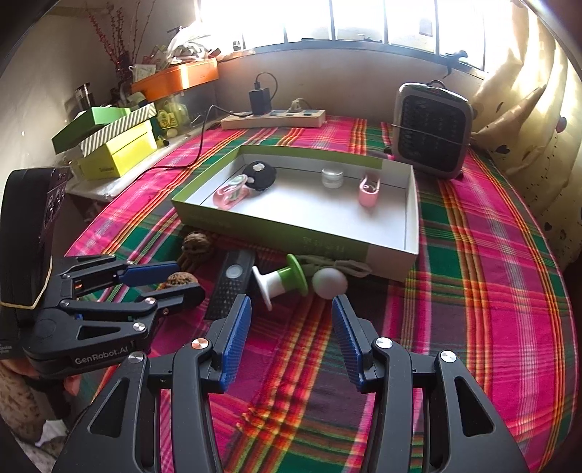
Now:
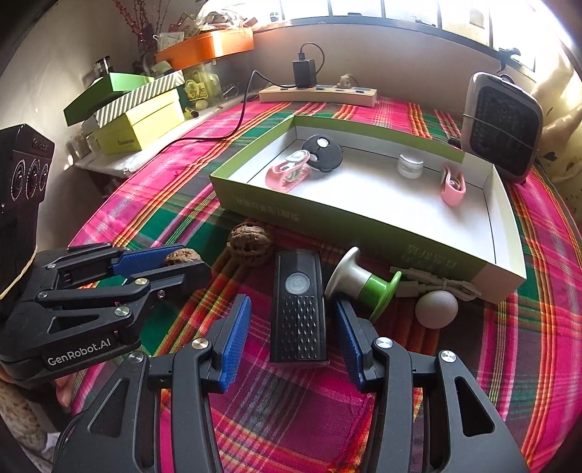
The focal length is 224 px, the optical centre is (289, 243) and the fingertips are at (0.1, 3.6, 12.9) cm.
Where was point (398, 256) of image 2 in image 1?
[300, 247]
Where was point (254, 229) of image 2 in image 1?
[198, 235]
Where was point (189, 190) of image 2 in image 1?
[159, 211]
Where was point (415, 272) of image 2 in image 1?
[311, 257]
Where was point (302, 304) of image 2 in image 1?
[233, 285]
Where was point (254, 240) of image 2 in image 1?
[198, 242]
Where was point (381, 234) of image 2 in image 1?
[289, 233]
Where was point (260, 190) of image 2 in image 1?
[208, 209]
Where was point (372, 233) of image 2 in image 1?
[283, 234]
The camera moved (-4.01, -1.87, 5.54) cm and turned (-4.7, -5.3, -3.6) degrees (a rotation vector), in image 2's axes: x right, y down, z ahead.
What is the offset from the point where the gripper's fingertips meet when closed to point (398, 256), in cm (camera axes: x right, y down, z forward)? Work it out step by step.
Match in image 1: (300, 247)
Lens distortion: too large to triangulate
Estimated depth ≈ 12.5 cm
Right of the camera ≈ 6.6 cm
Down from the camera ≈ 0.8 cm
Offset = (right, down, depth) - fingertips = (6.6, 0.8, 12.5) - (0.1, 3.6, 12.9) = (6.5, -2.8, -0.4) cm
If I closed now, would that point be between the fingertips? no
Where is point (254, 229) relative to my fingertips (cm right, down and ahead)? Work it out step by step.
Match in image 1: (198, 235)
Lens distortion: too large to triangulate
Estimated depth ≈ 13.7 cm
Right of the camera = (x - centre x) * depth / focal length = (254 - 289) * 13.7 / 224 = -2.1 cm
Down from the camera = (y - centre y) * depth / focal length = (229 - 243) * 13.7 / 224 = -0.9 cm
Offset = (right, down, depth) - fingertips = (-2.1, -0.9, 13.7) - (0.1, 3.6, 12.9) = (-2.2, -4.5, 0.8) cm
If I closed now, would that point be between the fingertips? no
